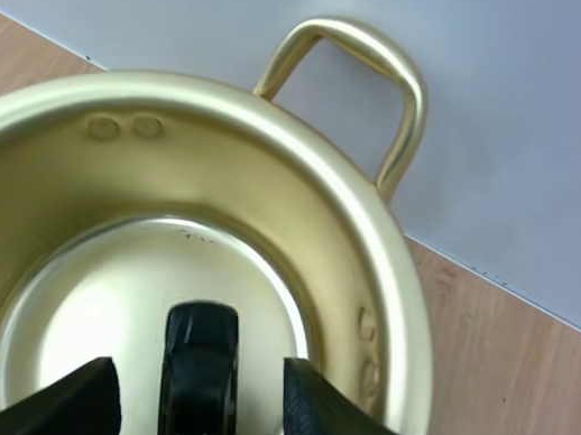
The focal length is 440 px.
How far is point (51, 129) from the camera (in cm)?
13.7
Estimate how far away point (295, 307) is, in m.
0.17
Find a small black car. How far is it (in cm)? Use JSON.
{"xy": [197, 398], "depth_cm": 13.8}
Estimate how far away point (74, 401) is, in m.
0.10
